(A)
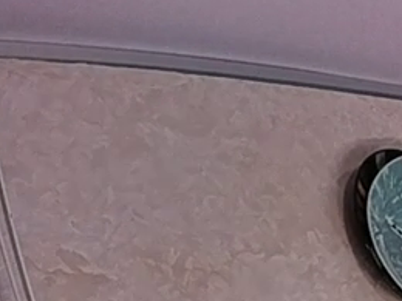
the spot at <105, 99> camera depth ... 0.531 m
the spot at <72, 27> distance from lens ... 0.544 m
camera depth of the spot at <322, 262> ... 0.559 m
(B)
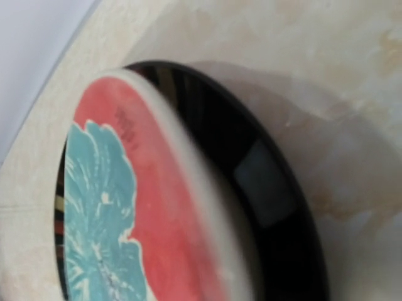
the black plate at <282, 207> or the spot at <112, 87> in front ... the black plate at <282, 207>
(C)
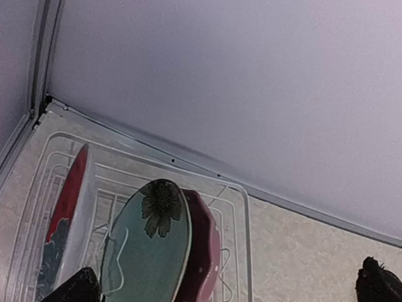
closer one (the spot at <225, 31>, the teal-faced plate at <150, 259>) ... the teal-faced plate at <150, 259>
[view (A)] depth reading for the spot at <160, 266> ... 0.469 m
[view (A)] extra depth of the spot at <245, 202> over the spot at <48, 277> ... 0.134 m
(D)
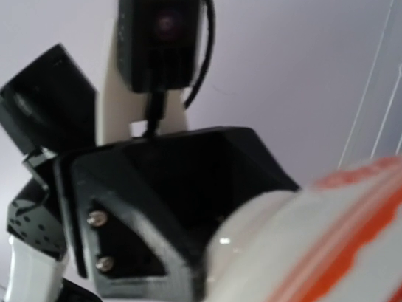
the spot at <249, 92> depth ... 0.572 m
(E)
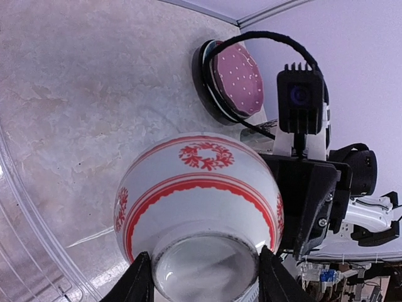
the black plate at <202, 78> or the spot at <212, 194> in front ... the spot at <212, 194>
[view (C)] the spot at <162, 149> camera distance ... 0.591 m
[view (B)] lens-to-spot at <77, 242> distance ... 0.217 m
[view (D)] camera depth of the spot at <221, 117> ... 0.587 m
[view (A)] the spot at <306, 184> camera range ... 0.608 m
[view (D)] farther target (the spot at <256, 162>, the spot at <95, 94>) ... the spot at <95, 94>
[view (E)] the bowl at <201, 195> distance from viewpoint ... 0.095 m
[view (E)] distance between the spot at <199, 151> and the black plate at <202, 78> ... 0.378 m
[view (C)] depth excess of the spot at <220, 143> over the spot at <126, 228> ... 0.161 m
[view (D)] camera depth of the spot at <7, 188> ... 0.648 m
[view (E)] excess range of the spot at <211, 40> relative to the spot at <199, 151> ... 0.369 m
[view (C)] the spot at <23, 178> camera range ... 0.424 m
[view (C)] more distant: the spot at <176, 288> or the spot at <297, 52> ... the spot at <297, 52>
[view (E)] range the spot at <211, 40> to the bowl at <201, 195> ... 0.478 m
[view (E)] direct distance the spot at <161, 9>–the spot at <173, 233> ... 0.492 m
